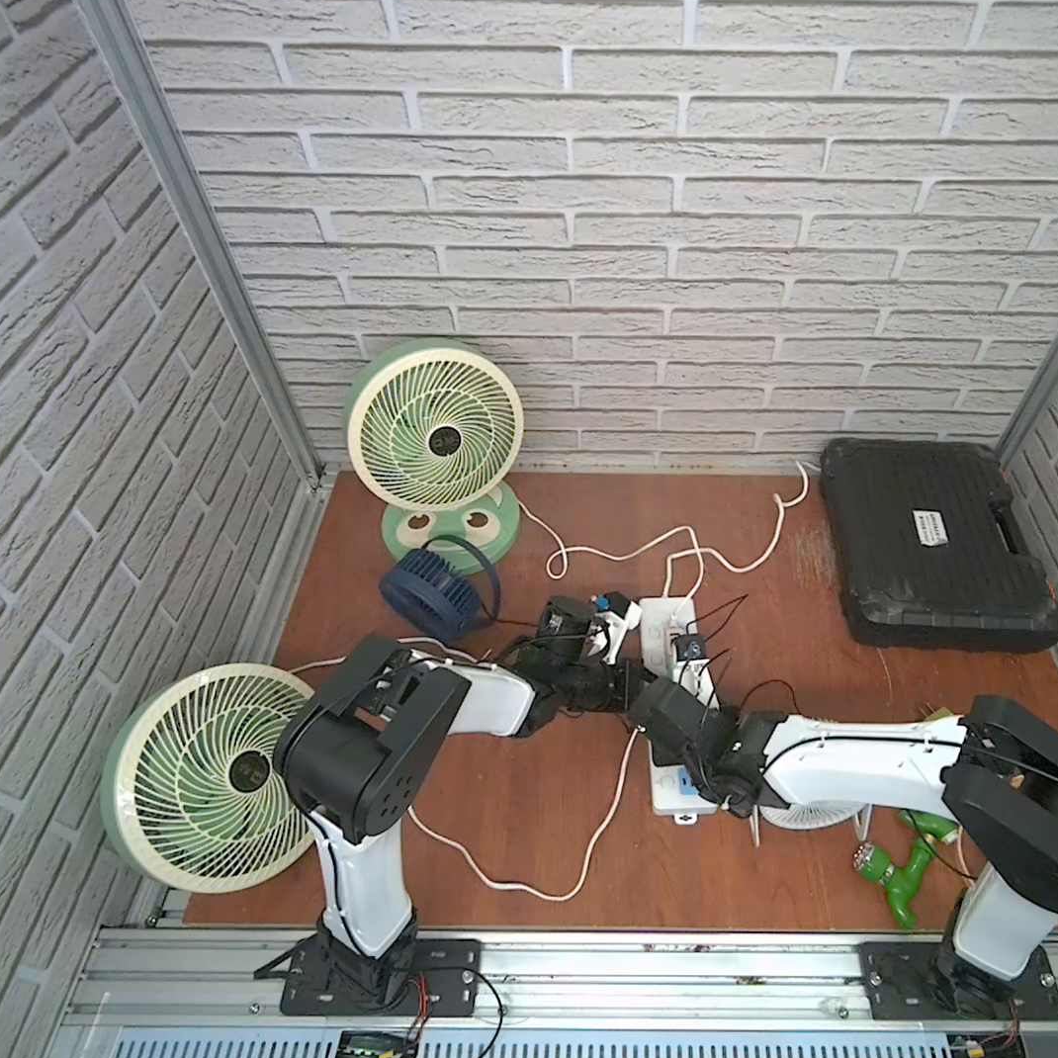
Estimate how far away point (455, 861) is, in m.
0.830
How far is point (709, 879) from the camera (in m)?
0.819
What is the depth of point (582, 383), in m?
1.129
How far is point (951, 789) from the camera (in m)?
0.476
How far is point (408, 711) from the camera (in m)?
0.521
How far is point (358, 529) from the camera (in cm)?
114.8
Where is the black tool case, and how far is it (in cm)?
(932, 551), 103.7 cm
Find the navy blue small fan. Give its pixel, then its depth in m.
(430, 596), 0.923 m
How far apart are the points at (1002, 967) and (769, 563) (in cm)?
60.1
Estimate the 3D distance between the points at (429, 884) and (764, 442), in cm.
83.5
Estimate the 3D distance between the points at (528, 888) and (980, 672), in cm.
66.9
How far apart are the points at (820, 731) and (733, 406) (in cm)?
67.7
